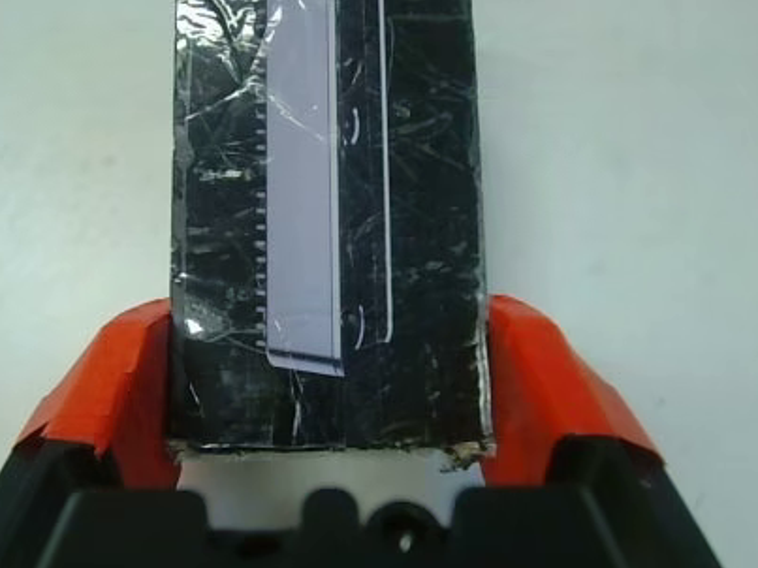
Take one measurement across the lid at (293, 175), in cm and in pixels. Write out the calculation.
Real span: about 5.8 cm
Edges: (175, 175), (478, 175)
Apparent span = 478 - 175 = 303 px
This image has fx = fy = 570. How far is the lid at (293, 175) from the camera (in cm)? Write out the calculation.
Depth = focal length * real span / apparent span = 570 * 5.8 / 303 = 10.9 cm
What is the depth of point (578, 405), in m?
0.085
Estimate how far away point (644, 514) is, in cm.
7.1
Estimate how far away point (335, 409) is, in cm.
10.2
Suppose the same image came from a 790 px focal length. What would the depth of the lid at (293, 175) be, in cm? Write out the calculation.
Depth = focal length * real span / apparent span = 790 * 5.8 / 303 = 15.1 cm
